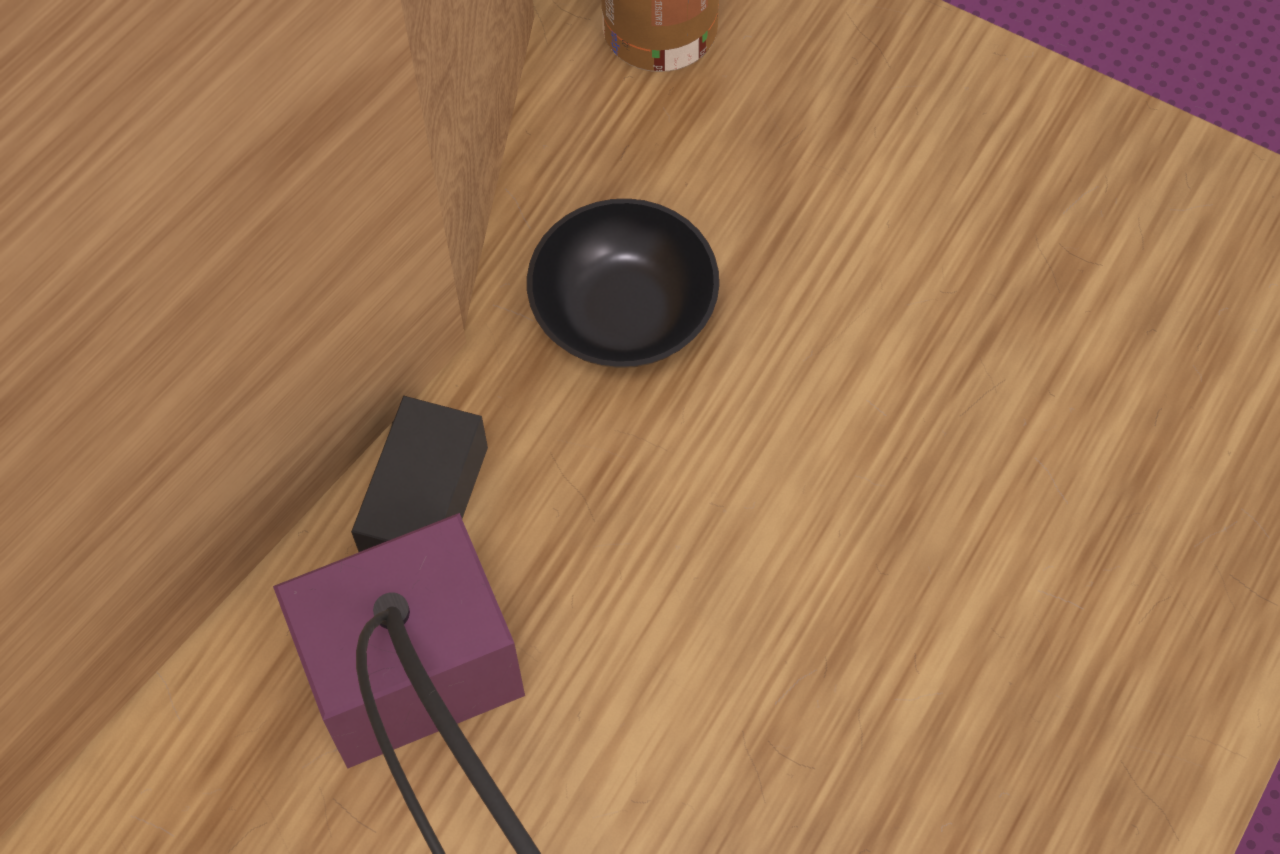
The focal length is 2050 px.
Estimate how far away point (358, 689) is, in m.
0.923
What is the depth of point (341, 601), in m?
0.942
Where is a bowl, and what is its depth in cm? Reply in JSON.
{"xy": [622, 282], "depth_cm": 110.0}
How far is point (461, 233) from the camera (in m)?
1.046
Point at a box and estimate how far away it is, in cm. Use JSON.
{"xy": [421, 471], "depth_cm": 101.5}
